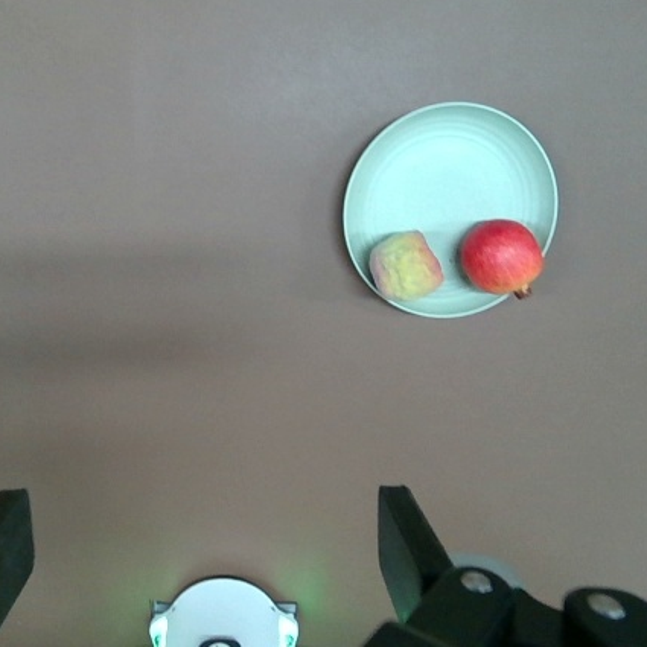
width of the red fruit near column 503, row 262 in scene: 3.1 inches
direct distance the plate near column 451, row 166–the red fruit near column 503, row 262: 4.6 inches
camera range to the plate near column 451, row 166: 24.6 inches
